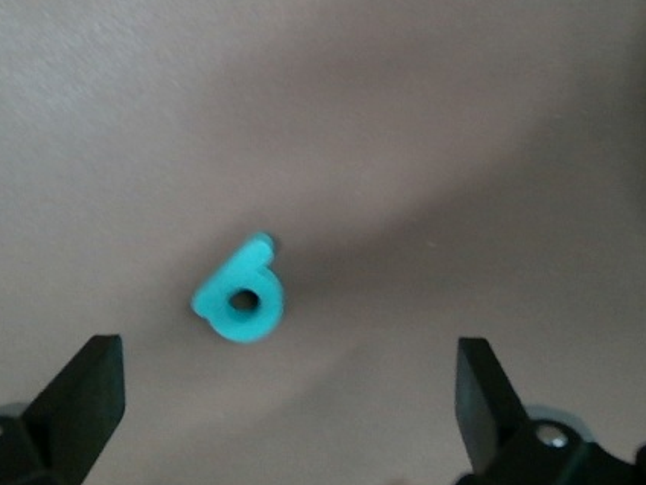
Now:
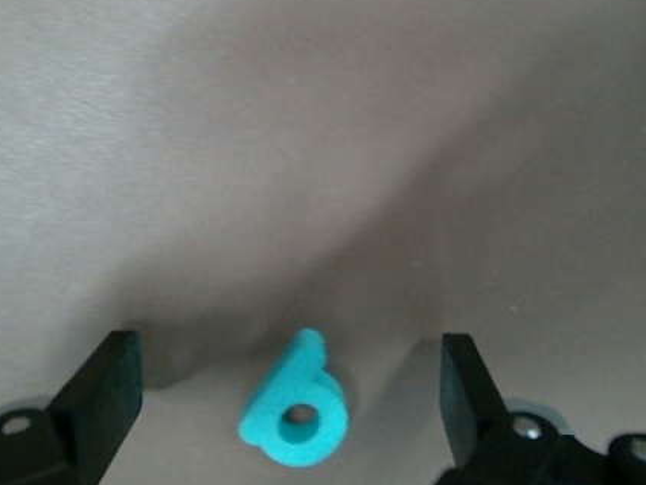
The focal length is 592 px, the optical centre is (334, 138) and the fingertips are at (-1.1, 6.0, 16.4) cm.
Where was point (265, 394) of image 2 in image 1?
[218, 276]
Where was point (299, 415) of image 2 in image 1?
[244, 299]
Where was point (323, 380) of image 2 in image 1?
[267, 274]
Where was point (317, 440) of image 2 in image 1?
[256, 321]
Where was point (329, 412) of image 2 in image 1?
[269, 300]
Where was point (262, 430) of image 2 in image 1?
[211, 306]
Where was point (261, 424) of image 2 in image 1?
[211, 300]
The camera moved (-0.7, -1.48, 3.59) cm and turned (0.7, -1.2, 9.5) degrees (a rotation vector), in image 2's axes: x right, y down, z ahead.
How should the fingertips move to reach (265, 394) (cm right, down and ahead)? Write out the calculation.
Same point in image 1: (218, 276)
Lens distortion: small
Corrected for the turn = (218, 276) rotated by (-0.7, 1.2, -9.5) degrees = (255, 299)
Parallax in y = 299 - 394 = -95 px
Pixels from centre = 299 - 138 = 161 px
Depth = (focal length × move down - pixels from centre × move ahead) / parallax = (592 × (-1.48) - 161 × 3.59) / (-95) = (-876.16 - 577.99) / (-95) = -1454.15 / (-95) = 15.3 cm
Right of the camera = (x - centre x) × depth / focal length = (265 - 334) × 15.3 / 592 = -1.8 cm
Down from the camera = (y - centre y) × depth / focal length = (394 - 138) × 15.3 / 592 = 6.6 cm
From the fingertips = (right, down, depth) - fingertips = (-1.8, 6.6, 15.3) - (-1.1, 6.0, 16.4) = (-0.7, 0.6, -1.1) cm
Between the fingers? yes
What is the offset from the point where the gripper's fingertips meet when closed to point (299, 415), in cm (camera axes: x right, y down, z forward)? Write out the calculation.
Same point in image 1: (244, 299)
Lens distortion: small
Corrected for the turn = (244, 299) rotated by (-0.7, 1.2, -9.5) degrees = (285, 318)
Parallax in y = 318 - 415 = -97 px
Pixels from centre = 318 - 138 = 180 px
Depth = (focal length × move down - pixels from centre × move ahead) / parallax = (592 × (-1.48) - 180 × 3.59) / (-97) = (-876.16 - 646.2) / (-97) = -1522.36 / (-97) = 15.7 cm
Right of the camera = (x - centre x) × depth / focal length = (299 - 334) × 15.7 / 592 = -0.9 cm
Down from the camera = (y - centre y) × depth / focal length = (415 - 138) × 15.7 / 592 = 7.3 cm
From the fingertips = (right, down, depth) - fingertips = (-0.9, 7.3, 15.7) - (-1.1, 6.0, 16.4) = (0.2, 1.3, -0.7) cm
Between the fingers? maybe
